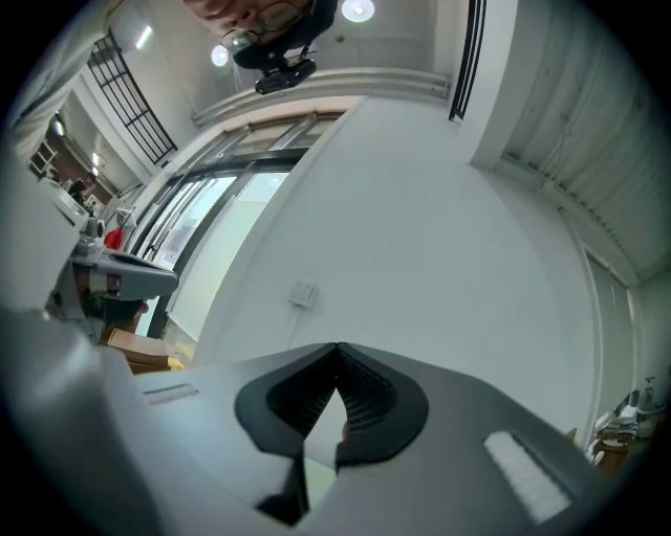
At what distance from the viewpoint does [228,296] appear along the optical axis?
0.556 metres

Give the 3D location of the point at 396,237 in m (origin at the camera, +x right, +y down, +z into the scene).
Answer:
(0.238, -0.114, 0.613)

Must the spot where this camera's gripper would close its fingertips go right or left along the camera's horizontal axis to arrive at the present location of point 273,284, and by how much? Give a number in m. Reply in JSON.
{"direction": "left", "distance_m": 0.242}

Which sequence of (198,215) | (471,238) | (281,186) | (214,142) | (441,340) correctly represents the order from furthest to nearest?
(214,142) → (198,215) → (281,186) → (471,238) → (441,340)

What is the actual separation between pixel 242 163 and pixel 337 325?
7.037ft

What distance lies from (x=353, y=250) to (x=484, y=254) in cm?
57.2

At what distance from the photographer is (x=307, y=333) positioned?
1.624ft

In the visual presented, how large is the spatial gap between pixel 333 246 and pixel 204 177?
251.9 centimetres

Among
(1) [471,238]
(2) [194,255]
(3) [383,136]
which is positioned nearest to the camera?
(1) [471,238]

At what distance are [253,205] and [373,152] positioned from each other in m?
1.109

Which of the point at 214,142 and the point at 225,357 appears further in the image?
the point at 214,142

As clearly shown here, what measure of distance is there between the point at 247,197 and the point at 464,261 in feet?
5.888

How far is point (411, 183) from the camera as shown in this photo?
2.442 feet

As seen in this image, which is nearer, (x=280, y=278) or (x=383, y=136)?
(x=280, y=278)

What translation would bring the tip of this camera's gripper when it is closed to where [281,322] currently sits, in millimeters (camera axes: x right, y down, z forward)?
(-189, 148, 411)

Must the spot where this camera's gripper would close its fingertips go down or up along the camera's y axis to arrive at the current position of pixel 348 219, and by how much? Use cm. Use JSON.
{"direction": "up", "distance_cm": 25.5}

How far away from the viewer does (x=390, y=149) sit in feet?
3.007

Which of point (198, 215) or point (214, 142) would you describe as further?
point (214, 142)

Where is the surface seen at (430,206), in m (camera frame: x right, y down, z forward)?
(0.439, -0.279, 0.666)

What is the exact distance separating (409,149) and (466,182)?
45.1 cm

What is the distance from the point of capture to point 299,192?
798 mm

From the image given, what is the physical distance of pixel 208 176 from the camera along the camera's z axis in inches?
67.81

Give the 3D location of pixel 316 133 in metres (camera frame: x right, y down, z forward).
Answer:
(-0.352, -2.145, 2.125)

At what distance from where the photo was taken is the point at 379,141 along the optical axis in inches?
38.48

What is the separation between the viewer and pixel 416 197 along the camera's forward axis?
27.47 inches

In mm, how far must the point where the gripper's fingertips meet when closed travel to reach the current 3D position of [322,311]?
432

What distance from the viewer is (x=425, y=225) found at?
62.4cm
